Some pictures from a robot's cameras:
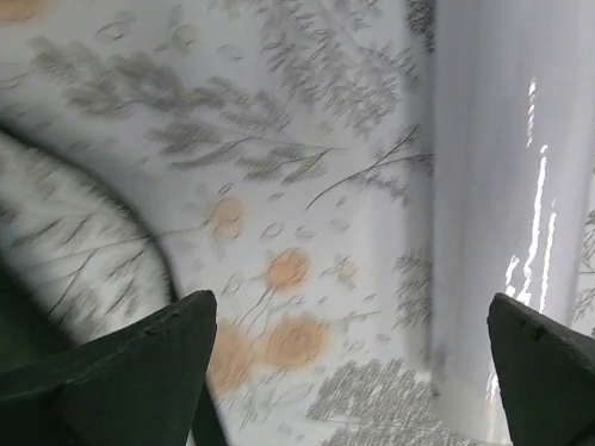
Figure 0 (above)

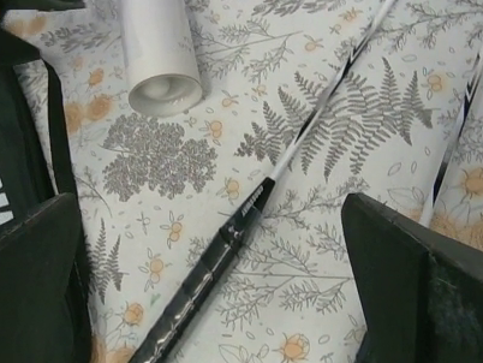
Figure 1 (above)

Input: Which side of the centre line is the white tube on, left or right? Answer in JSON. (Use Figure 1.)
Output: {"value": "left"}
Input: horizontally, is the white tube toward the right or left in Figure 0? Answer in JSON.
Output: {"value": "right"}
